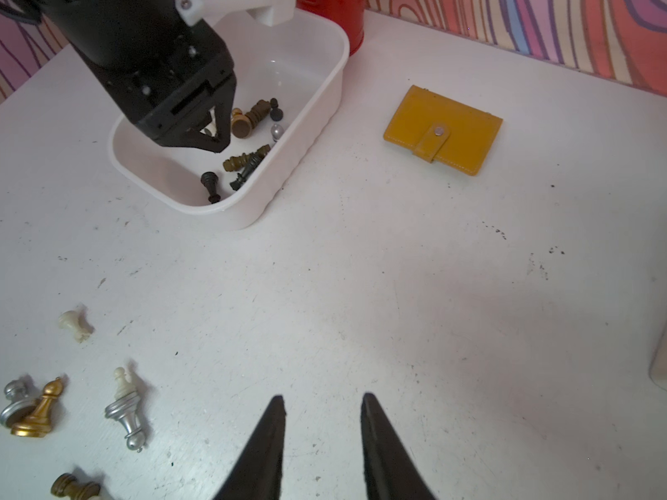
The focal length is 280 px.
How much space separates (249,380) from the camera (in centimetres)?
24.2

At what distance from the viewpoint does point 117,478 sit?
22.1 centimetres

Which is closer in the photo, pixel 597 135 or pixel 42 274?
pixel 42 274

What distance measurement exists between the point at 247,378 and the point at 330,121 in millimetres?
277

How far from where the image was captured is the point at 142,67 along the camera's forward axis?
156 millimetres

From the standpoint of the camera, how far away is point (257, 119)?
0.330 m

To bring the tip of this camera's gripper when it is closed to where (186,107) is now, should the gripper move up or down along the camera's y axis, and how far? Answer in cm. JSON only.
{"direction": "up", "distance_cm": 13.3}

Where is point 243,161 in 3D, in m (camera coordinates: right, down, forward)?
(-0.101, -0.092, 0.311)

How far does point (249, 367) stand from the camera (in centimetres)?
24.6

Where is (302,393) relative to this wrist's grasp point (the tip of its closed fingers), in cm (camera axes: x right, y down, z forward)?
(-2.5, 6.3, 14.1)

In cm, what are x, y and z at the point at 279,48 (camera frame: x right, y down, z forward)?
(-7.0, -24.3, 35.9)

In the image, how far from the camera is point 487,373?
0.235 metres

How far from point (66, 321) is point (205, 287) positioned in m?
0.128

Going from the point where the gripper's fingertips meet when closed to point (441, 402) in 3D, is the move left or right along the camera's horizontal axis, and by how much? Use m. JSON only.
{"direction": "right", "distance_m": 0.090}

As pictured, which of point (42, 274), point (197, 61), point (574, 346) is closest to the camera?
point (197, 61)

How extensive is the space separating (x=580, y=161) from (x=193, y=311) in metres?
0.421

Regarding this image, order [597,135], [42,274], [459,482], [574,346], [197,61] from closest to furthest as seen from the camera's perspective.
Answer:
[197,61] → [459,482] → [574,346] → [42,274] → [597,135]

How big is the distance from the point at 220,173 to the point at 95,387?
0.228 m

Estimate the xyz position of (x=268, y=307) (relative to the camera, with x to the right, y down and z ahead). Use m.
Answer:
(-0.062, 0.051, 0.264)

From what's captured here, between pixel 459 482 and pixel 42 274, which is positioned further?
pixel 42 274

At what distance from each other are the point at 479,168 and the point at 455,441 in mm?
232

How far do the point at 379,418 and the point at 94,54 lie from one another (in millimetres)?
208

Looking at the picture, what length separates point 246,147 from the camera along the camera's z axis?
13.02 inches

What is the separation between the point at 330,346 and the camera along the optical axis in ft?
0.817

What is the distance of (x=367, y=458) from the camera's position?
0.084 m

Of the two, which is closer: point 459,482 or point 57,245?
point 459,482

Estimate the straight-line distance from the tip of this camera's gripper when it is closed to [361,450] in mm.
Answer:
160
